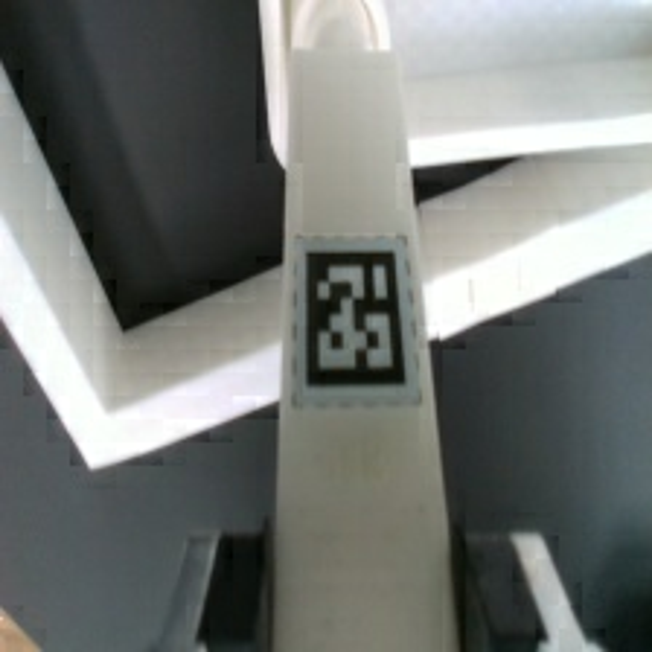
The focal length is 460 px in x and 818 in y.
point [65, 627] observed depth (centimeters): 34.2
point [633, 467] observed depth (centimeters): 31.0
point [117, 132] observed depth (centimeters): 19.0
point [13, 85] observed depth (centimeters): 17.9
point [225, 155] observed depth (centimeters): 19.7
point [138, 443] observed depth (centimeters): 22.0
